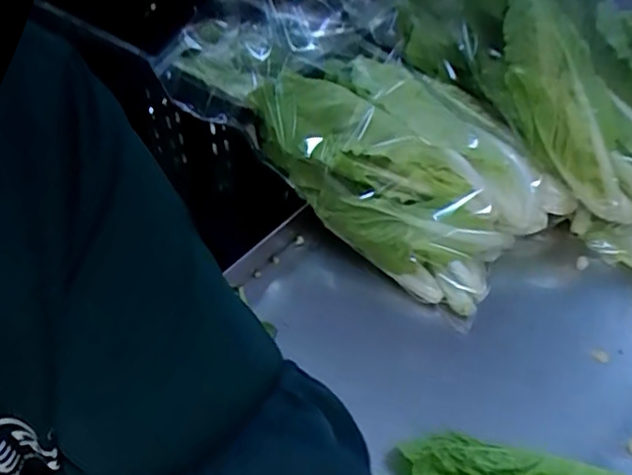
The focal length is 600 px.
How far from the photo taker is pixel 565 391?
59.4 centimetres

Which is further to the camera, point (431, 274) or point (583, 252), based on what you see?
point (583, 252)

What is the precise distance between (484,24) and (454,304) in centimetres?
33.0

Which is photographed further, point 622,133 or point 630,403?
point 622,133

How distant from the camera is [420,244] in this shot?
0.634 meters

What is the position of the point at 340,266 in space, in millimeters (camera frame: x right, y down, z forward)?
(29, 33, 694)

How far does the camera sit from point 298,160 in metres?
0.679

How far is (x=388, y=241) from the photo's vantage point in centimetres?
63.4

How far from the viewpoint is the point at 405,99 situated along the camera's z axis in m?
0.666

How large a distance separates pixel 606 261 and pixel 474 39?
316mm

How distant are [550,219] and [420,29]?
0.280m

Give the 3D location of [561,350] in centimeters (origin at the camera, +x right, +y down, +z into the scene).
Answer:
(25.4, 11.7, 62.3)

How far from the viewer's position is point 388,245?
0.634 m

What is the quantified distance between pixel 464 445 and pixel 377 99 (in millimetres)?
369

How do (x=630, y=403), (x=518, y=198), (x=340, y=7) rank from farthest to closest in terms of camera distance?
(x=340, y=7) → (x=518, y=198) → (x=630, y=403)

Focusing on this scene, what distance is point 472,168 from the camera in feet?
2.126

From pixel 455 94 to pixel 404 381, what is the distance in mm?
349

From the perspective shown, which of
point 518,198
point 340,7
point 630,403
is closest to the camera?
point 630,403

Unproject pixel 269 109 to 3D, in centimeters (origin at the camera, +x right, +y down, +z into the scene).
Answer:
(-4.9, -13.6, 63.9)

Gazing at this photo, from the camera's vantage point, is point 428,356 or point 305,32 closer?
point 428,356

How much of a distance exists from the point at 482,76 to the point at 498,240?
246 mm

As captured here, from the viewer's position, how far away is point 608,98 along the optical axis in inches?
29.28

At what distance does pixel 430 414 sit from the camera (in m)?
0.638
